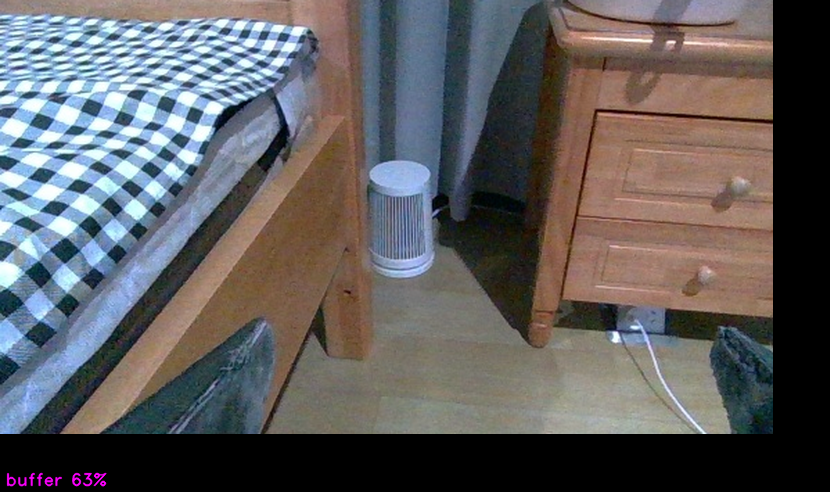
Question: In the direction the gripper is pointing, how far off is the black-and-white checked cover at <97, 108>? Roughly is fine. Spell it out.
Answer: eleven inches

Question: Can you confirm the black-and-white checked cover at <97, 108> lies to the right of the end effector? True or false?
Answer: false

